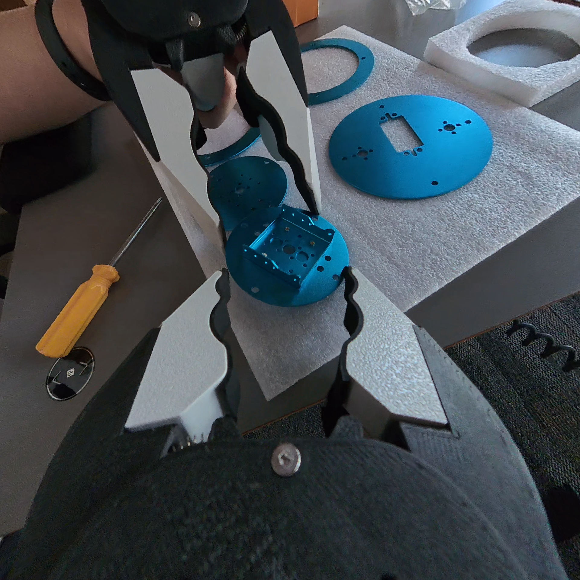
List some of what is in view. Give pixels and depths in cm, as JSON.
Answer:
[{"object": "bracket", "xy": [288, 251], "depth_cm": 15.8}]

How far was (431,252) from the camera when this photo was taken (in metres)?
0.15

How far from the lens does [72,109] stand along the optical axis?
0.24 m

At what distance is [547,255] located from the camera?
14.4 cm

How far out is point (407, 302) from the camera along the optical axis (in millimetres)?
144

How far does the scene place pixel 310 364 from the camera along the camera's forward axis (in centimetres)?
13.9

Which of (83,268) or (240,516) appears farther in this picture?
(83,268)

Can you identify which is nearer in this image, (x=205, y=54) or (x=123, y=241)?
(x=205, y=54)

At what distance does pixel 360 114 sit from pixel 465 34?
0.13 meters

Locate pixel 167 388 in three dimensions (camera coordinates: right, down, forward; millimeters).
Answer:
(-35, 28, 69)

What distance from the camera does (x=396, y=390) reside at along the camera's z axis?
2.68 inches

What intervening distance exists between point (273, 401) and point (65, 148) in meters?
0.33

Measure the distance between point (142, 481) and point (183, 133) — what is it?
0.15 metres

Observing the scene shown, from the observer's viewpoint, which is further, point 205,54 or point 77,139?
point 77,139

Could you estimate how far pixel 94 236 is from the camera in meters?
0.22

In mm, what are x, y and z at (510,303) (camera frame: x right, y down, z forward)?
(124, 8, 137)

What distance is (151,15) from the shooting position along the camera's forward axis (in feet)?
0.38

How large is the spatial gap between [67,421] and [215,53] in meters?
0.24
